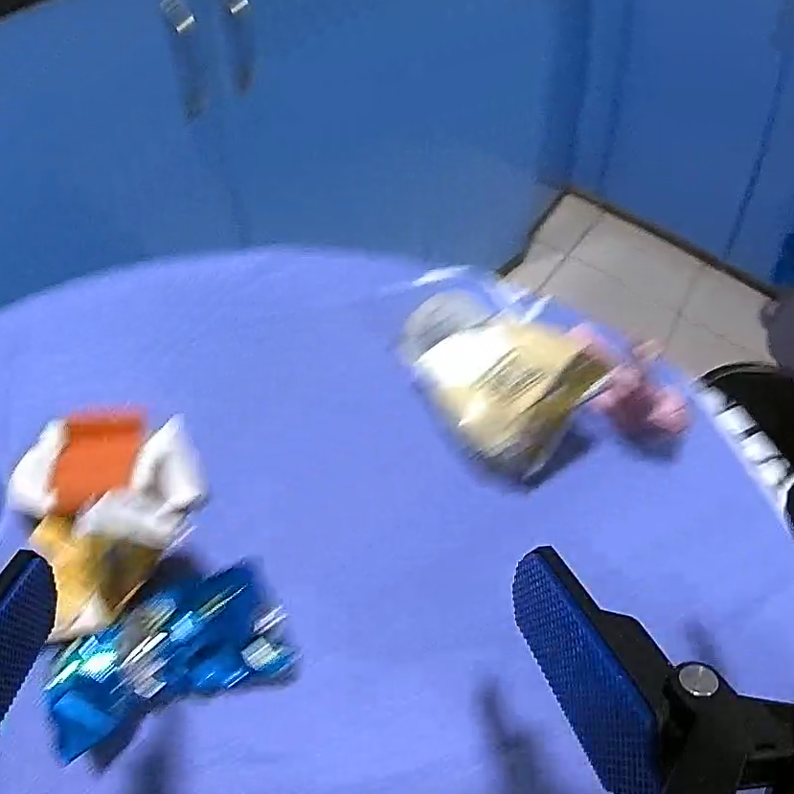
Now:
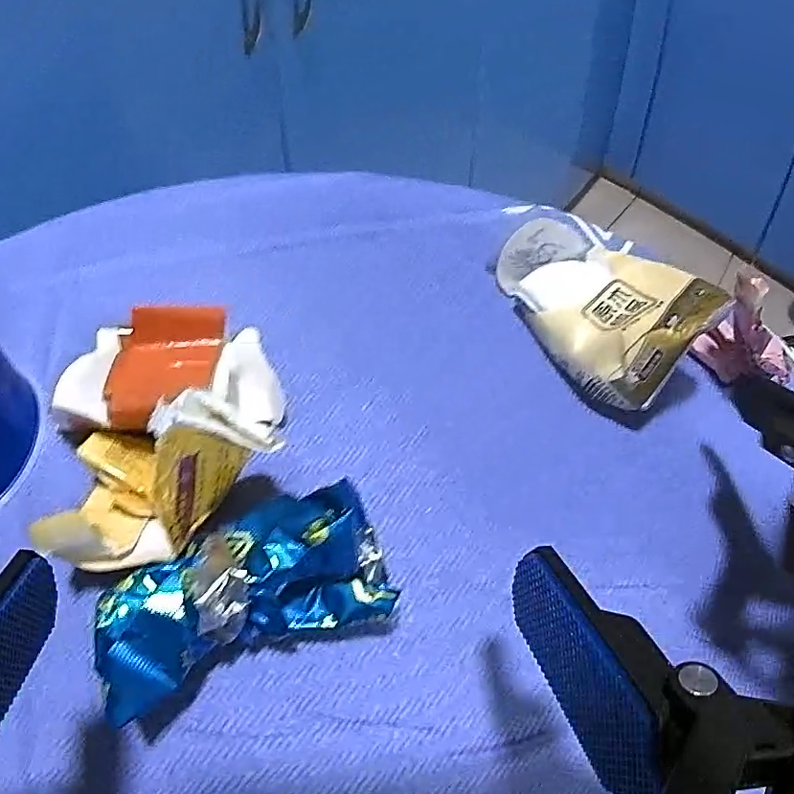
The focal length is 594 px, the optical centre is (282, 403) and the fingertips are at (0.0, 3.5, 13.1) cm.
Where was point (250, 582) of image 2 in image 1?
[166, 646]
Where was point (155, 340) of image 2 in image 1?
[86, 442]
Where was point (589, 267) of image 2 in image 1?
[488, 337]
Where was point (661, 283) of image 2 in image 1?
[555, 351]
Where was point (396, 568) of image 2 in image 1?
[294, 630]
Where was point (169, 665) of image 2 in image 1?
[105, 715]
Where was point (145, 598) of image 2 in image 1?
[85, 660]
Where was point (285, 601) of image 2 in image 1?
[195, 663]
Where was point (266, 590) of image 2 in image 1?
[177, 655]
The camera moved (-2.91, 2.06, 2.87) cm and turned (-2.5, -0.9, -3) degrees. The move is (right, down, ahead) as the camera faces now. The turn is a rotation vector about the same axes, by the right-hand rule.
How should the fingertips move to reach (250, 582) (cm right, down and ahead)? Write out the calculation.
Match in image 1: (166, 646)
Lens distortion: too large to triangulate
Depth ≈ 13.8 cm
Right of the camera ≈ -0.8 cm
Down from the camera ≈ 4.3 cm
Offset = (right, down, depth) − fingertips = (-0.8, 4.3, 13.8) − (0.0, 3.5, 13.1) = (-0.8, 0.8, 0.7) cm
Is that point where the fingertips would close? maybe
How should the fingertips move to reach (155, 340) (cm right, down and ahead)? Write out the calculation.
Match in image 1: (86, 442)
Lens distortion: small
Corrected for the turn = (86, 442) rotated by (2.5, 0.9, 3) degrees = (96, 406)
Disparity in y = 406 − 340 = 66 px
Pixels from centre = 406 − 403 = 3 px
Depth = (focal length × move down − pixels from centre × move ahead) ÷ disparity = (594 × 2.06 − 3 × 2.87) ÷ 66 = (1223.64 − 8.61) ÷ 66 = 1215.03 ÷ 66 = 18.4 cm
Right of the camera = (x − centre x) × depth ÷ focal length = (155 − 282) × 18.4 ÷ 594 = -3.9 cm
Down from the camera = (y − centre y) × depth ÷ focal length = (340 − 403) × 18.4 ÷ 594 = -2.0 cm
Offset = (right, down, depth) − fingertips = (-3.9, -2.0, 18.4) − (0.0, 3.5, 13.1) = (-3.9, -5.5, 5.3) cm
Is that point where the fingertips would close? no
